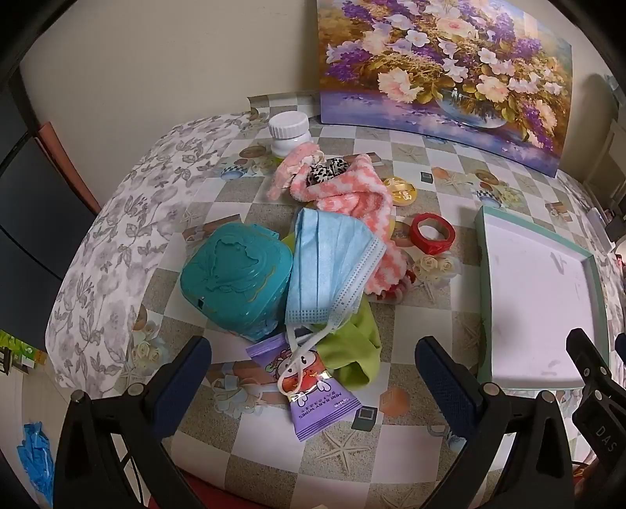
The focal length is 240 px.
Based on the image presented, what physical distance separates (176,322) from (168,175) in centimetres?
33.3

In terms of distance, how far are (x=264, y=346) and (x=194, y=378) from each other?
0.378 feet

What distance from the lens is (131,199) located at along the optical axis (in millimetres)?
389

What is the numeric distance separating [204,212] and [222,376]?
0.24m

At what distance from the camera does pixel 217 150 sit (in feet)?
1.38

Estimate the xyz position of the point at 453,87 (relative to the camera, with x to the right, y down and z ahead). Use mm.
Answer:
(270, -348, 298)

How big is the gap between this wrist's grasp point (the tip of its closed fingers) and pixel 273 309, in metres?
0.06

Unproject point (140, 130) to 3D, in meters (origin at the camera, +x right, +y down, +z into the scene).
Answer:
(-0.607, -0.492, 0.578)

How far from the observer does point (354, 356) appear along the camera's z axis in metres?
0.18

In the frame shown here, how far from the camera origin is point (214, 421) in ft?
0.63

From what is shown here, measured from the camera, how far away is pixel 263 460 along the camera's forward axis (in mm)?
170

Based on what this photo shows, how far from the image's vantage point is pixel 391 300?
242 millimetres

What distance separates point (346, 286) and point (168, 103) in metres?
0.76

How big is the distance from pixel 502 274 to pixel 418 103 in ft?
1.14

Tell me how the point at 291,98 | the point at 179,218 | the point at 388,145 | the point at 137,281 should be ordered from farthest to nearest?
the point at 291,98 → the point at 388,145 → the point at 179,218 → the point at 137,281

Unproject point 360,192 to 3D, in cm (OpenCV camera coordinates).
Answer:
(5.0, -8.0, 23.7)

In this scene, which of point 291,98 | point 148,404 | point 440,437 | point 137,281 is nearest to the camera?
point 148,404

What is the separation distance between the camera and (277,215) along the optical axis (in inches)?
12.30

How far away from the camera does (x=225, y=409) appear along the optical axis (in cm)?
19.9

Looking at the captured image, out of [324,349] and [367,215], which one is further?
[367,215]

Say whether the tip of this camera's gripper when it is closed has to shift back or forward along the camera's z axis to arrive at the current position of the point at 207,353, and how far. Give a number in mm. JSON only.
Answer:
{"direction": "back", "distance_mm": 32}

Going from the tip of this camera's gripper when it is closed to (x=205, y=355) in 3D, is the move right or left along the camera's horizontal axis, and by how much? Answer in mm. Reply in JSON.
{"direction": "left", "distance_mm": 48}

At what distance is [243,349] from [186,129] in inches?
24.45

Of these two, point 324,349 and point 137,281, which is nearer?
point 324,349

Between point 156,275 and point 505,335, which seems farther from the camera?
point 156,275

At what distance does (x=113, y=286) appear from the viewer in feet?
0.94

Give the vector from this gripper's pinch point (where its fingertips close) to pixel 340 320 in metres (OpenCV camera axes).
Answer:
(0.024, 0.008, 0.066)
